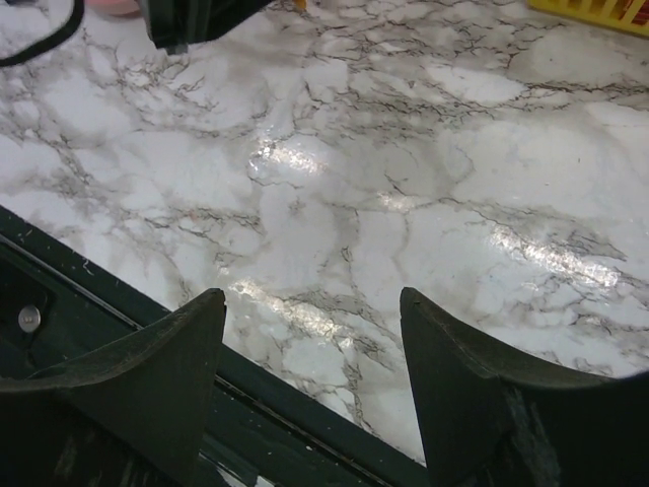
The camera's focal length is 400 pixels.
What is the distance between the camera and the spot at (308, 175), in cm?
It's roughly 35.1 centimeters from the lens.
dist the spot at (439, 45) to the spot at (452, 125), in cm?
It's about 6.9 centimeters.
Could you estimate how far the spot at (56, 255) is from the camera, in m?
That's 0.428 meters.
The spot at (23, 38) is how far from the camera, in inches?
Estimated at 18.1 inches.
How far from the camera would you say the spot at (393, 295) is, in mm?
Close to 324 millimeters.
